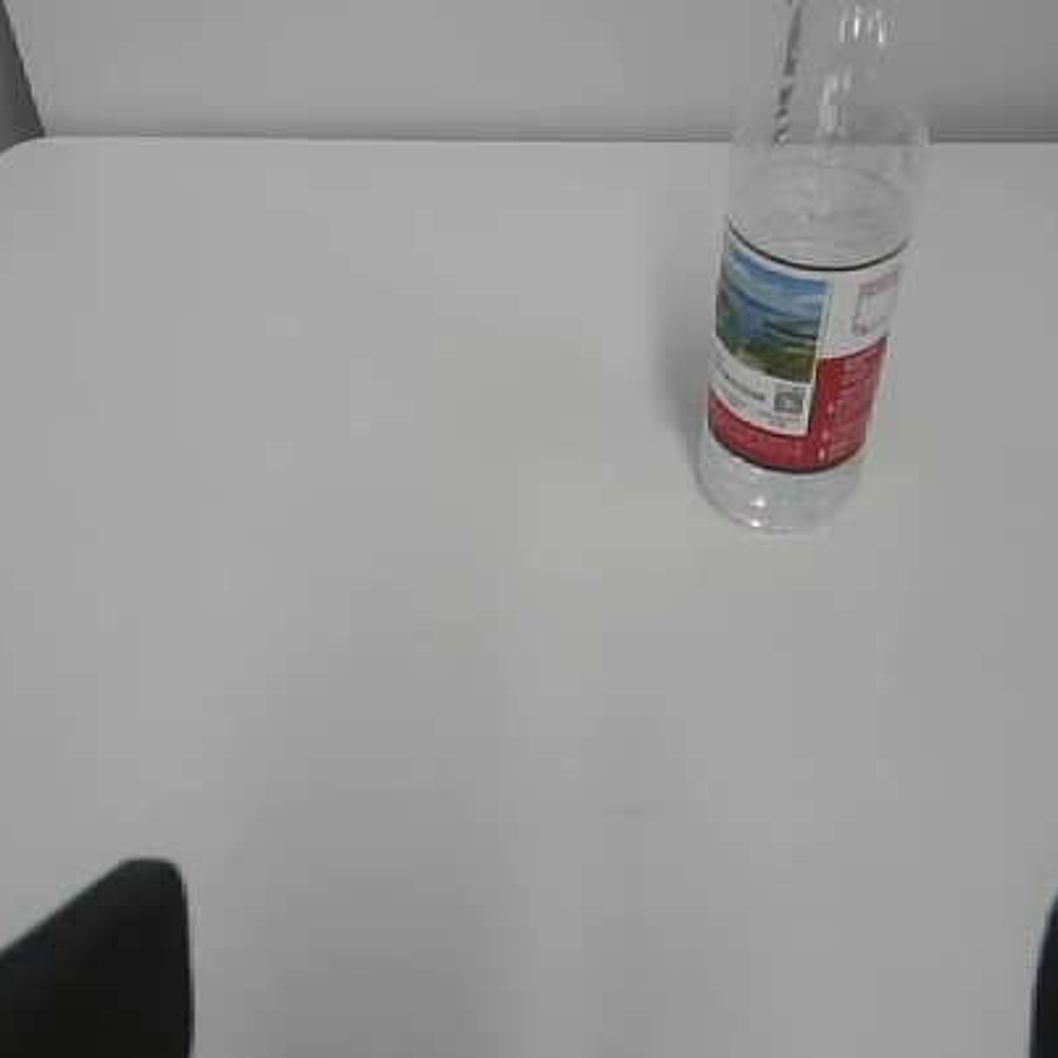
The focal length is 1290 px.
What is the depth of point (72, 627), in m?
0.460
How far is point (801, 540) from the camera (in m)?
0.497
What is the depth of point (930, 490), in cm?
51.8
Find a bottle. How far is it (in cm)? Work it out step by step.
Pixel: (814, 346)
Edges: (719, 254), (902, 274)
Size in the image = √((902 − 719)² + (274 − 254)²) = 184 px
True size ≈ 6.0 cm
Distance = focal length × true size / size in the image = 1290 × 6.0 / 184 = 42.1 cm
